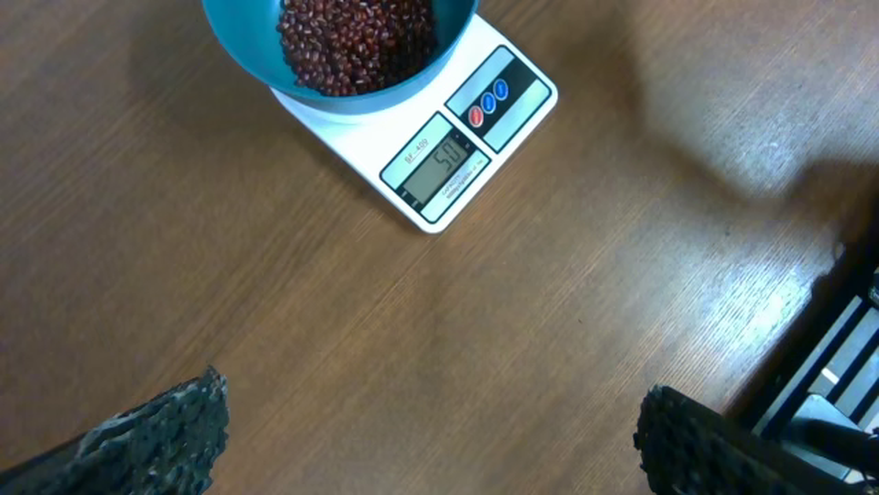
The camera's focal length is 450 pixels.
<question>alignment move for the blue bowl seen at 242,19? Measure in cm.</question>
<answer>12.8 centimetres to the left and 7.9 centimetres up</answer>
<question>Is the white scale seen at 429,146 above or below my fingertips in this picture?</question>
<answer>above</answer>
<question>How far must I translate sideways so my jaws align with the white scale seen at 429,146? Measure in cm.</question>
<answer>0.8 centimetres to the left</answer>
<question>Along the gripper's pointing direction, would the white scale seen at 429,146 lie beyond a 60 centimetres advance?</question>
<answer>no</answer>
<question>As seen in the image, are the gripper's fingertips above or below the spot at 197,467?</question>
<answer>above</answer>
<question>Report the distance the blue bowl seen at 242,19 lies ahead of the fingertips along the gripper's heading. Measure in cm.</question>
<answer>approx. 25.1 centimetres</answer>
